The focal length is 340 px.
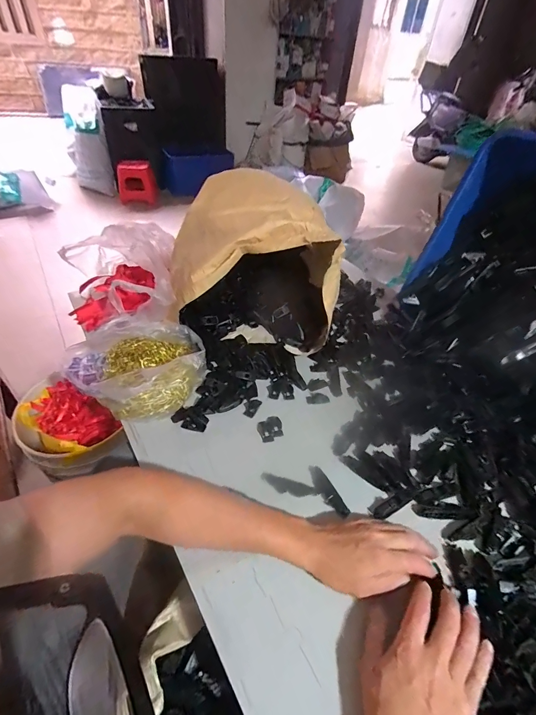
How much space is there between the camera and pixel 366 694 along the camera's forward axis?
33.7 centimetres

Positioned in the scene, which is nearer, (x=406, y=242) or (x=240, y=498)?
(x=240, y=498)

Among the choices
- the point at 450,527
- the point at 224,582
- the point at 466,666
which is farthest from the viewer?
the point at 450,527

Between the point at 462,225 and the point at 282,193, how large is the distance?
0.435 meters

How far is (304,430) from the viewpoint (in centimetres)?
60.3

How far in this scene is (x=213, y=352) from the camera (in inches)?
27.73

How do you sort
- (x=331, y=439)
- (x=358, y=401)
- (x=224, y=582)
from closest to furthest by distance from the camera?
(x=224, y=582) < (x=331, y=439) < (x=358, y=401)

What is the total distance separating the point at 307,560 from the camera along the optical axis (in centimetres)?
41.4

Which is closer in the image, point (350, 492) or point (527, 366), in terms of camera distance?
point (350, 492)

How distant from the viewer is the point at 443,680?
0.326 m

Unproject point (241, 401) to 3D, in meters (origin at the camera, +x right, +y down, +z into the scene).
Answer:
(-0.050, 0.083, 0.636)

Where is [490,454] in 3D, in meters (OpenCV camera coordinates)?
(0.379, 0.165, 0.576)

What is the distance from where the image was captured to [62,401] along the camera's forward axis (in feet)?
2.732

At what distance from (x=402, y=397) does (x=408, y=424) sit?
0.068 m

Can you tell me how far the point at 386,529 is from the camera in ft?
1.423

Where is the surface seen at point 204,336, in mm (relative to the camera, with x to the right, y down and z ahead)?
(-137, -45, 725)

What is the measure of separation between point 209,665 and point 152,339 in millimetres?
505

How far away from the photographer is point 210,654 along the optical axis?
47.2 cm

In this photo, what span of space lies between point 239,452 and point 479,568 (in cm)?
37.1

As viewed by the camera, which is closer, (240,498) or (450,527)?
(240,498)

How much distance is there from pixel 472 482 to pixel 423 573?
0.201m

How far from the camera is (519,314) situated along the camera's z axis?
0.689 metres

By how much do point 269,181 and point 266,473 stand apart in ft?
2.113
